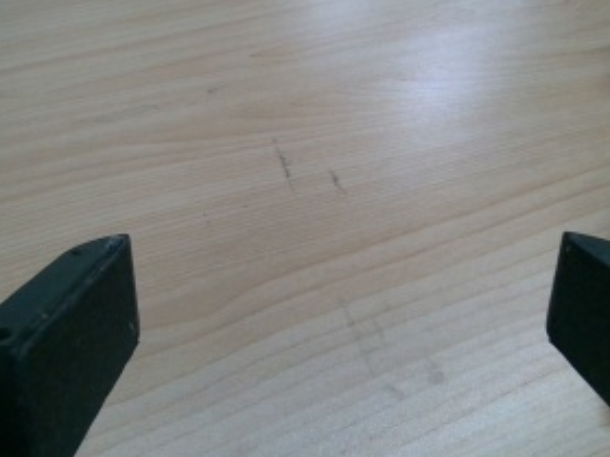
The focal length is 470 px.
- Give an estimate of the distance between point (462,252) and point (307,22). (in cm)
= 20.1
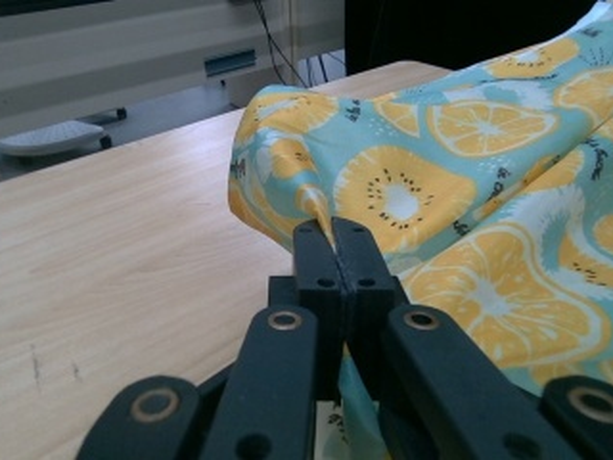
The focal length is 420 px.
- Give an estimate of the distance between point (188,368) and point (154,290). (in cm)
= 7.7
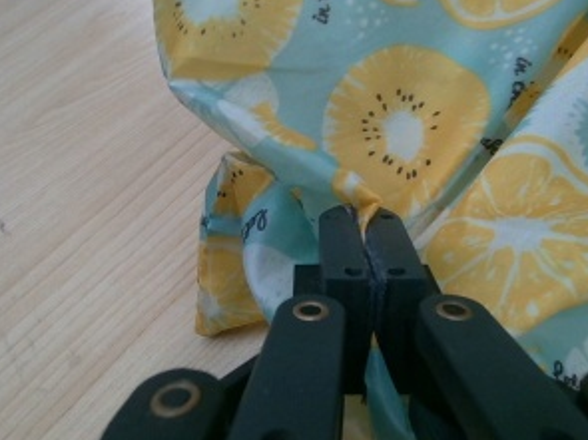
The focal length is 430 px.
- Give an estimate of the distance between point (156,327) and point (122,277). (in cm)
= 3.3
